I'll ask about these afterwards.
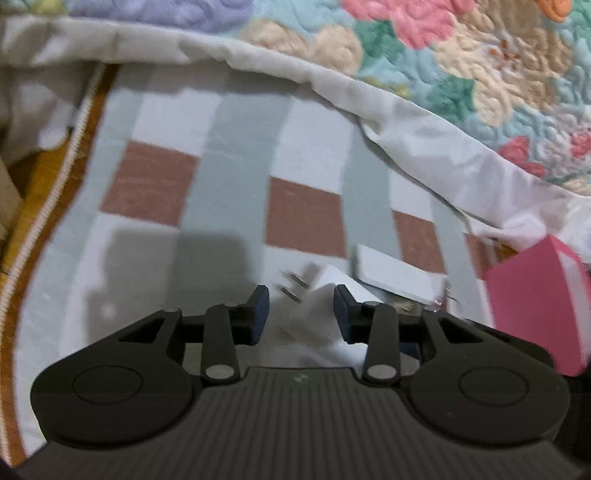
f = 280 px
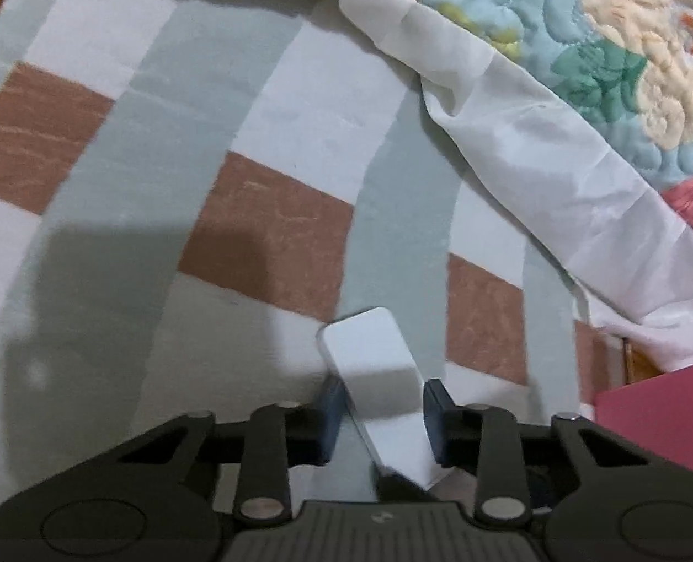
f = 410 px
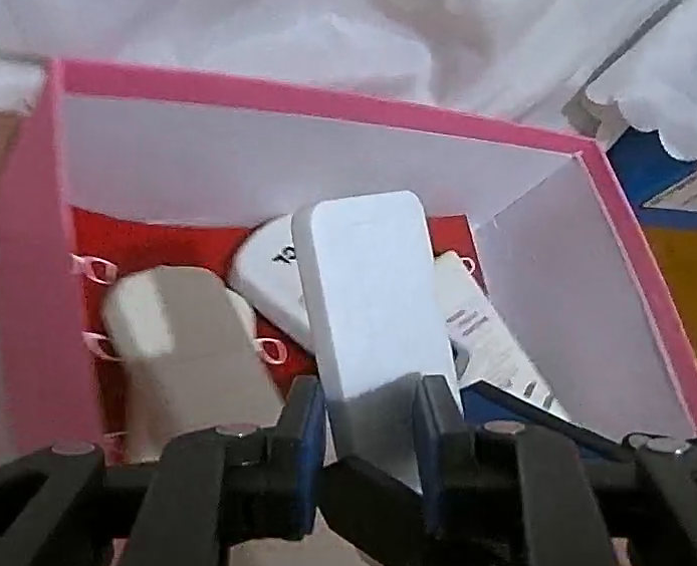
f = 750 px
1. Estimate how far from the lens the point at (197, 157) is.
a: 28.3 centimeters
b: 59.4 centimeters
a
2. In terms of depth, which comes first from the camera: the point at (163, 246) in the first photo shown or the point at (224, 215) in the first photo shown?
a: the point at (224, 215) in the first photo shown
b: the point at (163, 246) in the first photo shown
b
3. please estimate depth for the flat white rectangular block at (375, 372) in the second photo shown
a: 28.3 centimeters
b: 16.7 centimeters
b
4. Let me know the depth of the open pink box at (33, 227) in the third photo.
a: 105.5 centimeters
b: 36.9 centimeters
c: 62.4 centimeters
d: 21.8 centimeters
d
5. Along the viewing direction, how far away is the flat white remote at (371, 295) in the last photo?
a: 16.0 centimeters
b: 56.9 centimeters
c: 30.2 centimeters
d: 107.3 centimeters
a
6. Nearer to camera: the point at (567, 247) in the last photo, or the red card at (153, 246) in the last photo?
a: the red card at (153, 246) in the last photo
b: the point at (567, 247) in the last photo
a
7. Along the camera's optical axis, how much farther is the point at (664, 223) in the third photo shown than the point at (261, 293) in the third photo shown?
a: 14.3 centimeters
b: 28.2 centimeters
b
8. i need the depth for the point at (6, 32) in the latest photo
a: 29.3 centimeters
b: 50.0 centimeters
a
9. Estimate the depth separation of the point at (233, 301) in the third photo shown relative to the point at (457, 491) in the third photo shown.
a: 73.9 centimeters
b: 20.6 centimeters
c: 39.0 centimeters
b
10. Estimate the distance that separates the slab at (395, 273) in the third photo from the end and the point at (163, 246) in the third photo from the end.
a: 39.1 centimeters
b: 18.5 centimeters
b
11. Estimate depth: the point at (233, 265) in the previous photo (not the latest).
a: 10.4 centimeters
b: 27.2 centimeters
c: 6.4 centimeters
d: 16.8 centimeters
d
